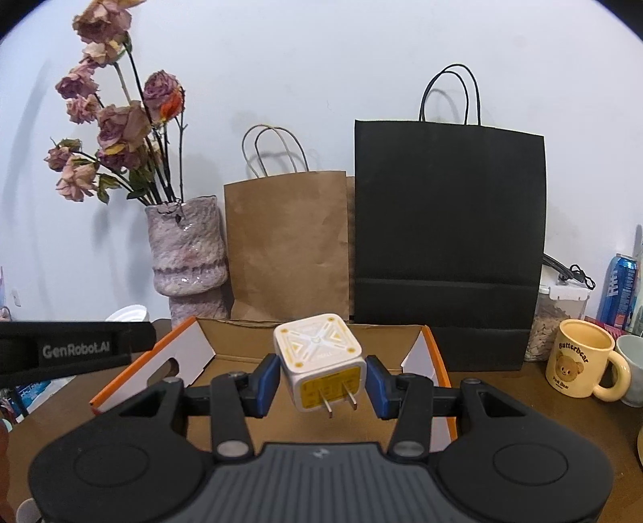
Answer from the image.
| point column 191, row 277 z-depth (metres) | 0.43 |
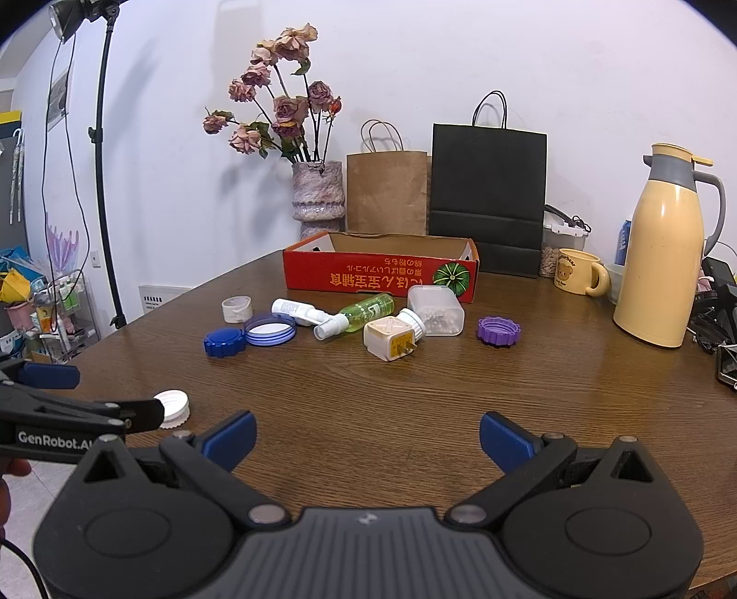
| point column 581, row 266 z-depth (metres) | 0.58 |
